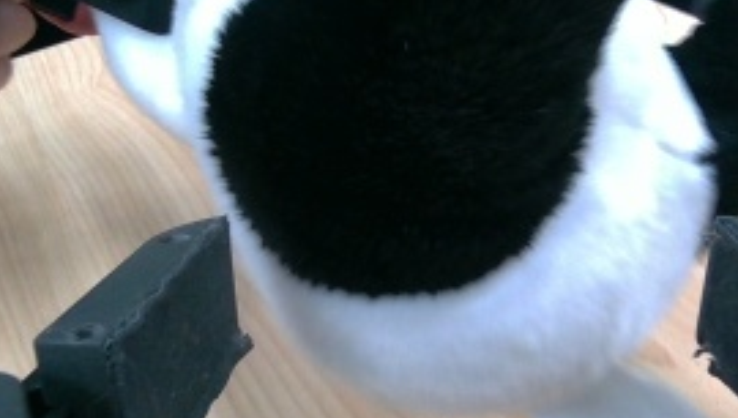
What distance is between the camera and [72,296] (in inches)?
11.43

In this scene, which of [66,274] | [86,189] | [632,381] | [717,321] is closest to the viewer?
[717,321]

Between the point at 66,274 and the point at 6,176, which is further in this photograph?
the point at 6,176

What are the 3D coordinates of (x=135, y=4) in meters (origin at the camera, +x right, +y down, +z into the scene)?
(-0.073, -0.064, 0.193)

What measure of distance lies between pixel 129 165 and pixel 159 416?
1.022 ft

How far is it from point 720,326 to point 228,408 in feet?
0.633

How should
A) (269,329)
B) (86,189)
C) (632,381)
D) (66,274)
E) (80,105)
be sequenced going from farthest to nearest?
(80,105)
(86,189)
(66,274)
(269,329)
(632,381)

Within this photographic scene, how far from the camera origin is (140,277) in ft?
0.257

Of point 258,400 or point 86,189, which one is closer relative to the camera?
point 258,400

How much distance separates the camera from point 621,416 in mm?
210

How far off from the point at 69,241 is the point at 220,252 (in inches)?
10.25

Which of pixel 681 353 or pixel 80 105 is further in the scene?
pixel 80 105

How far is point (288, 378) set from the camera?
24.2 centimetres

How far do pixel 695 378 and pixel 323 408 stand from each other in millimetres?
143

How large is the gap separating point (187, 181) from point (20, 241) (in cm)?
8.7

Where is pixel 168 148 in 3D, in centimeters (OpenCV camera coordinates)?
(-11.9, -3.6, 36.8)

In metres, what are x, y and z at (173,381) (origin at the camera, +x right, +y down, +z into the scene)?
(-0.025, 0.022, 0.078)

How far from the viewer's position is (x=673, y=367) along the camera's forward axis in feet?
0.726

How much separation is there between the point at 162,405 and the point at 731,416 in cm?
21.0

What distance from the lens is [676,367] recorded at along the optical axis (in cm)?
22.1

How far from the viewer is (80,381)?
66 mm

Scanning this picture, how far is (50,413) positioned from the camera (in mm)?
67

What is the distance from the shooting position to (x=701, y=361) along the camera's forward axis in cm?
22.1
